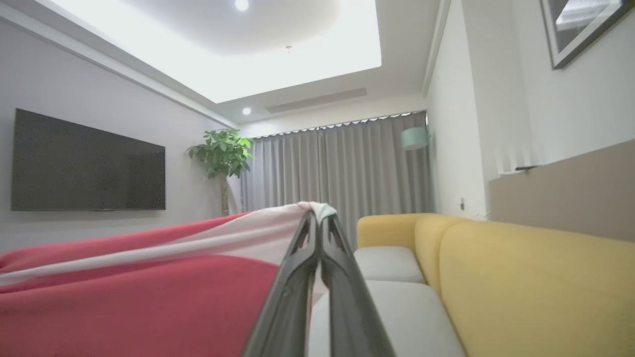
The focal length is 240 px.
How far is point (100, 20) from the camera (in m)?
1.91
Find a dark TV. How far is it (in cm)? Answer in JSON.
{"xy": [90, 163], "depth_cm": 197.6}
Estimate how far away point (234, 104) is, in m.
3.43
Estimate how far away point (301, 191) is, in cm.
379.0
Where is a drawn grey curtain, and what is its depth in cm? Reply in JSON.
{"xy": [348, 168], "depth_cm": 361.3}
